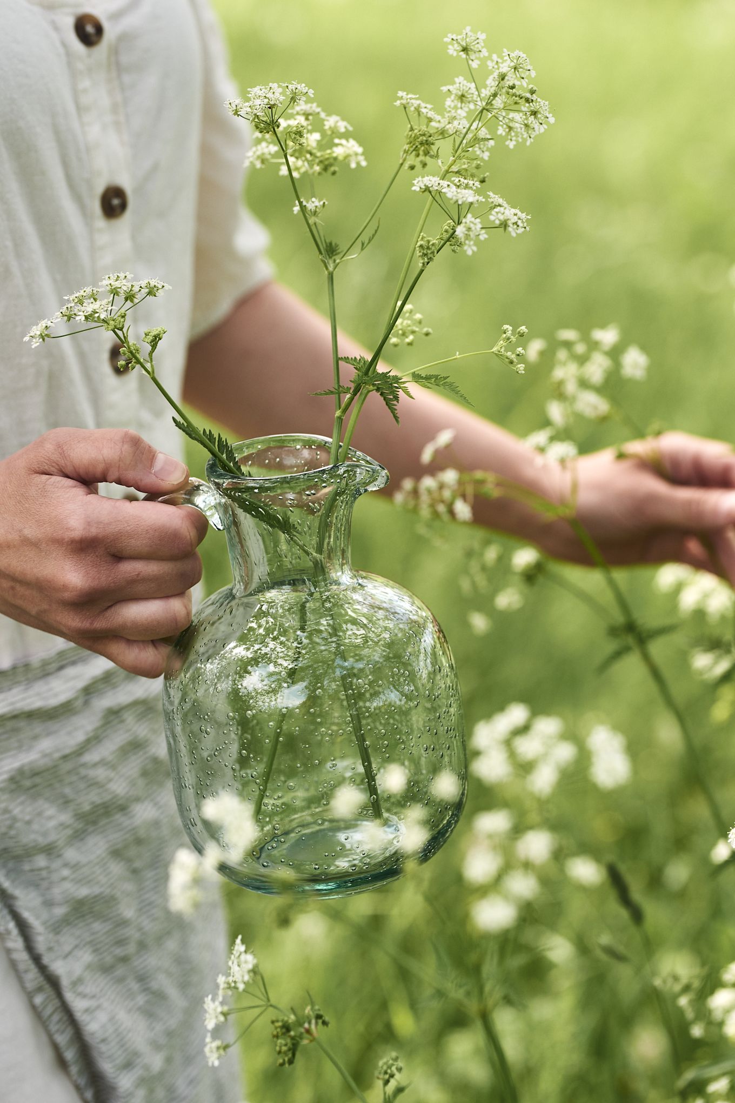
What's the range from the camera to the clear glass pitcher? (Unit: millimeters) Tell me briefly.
Its depth is about 619 millimeters.
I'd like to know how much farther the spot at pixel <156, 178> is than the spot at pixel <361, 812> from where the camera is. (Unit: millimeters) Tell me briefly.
The spot at pixel <156, 178> is farther by 203 millimeters.
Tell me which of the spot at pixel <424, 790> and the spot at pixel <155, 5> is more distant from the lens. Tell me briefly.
The spot at pixel <155, 5>, I'd say.
